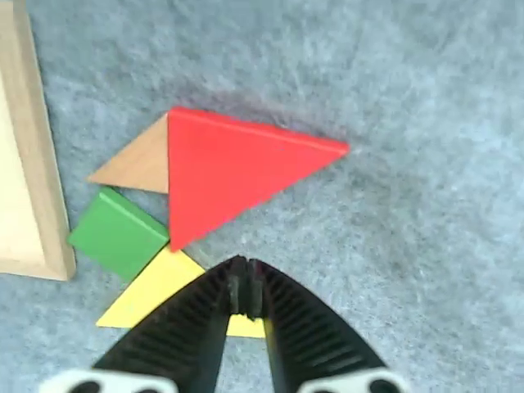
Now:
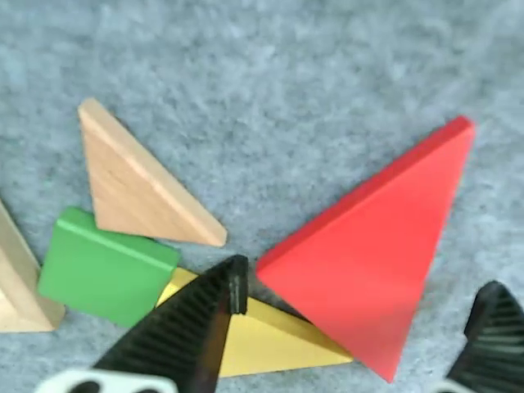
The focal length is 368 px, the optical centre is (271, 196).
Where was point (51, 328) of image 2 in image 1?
[65, 280]
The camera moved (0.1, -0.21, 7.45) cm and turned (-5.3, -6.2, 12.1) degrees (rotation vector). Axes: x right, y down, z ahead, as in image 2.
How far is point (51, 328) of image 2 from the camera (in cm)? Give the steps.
Same point in image 1: (65, 280)
Lens distortion: small
With the camera's turn undone = (65, 280) rotated by (5.3, 6.2, -12.1) degrees = (135, 276)
Parallax in x = 135 − 51 = 84 px
Pixels from centre = 135 − 271 = -136 px
Depth = (focal length × move right − pixels from centre × move ahead) / parallax = (368 × 0.1 − (-136) × 7.45) / 84 = (36.8 − (-1013.2)) / 84 = 1050 / 84 = 12.5 cm
